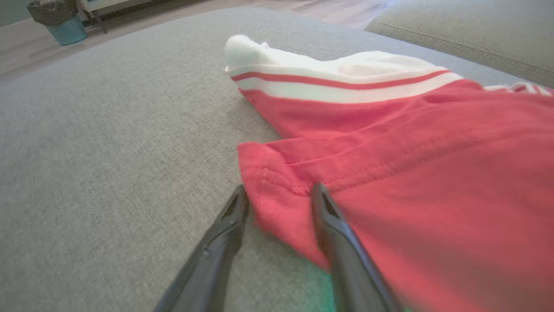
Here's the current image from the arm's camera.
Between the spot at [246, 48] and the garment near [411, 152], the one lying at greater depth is the spot at [246, 48].
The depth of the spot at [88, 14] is 148.9 cm.
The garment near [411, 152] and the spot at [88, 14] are 234.1 cm apart.
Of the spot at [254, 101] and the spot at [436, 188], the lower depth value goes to the spot at [436, 188].
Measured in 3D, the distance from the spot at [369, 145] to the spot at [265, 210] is 5.6 cm.
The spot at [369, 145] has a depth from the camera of 9.8 cm.
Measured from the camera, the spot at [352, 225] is 8.9 cm away.
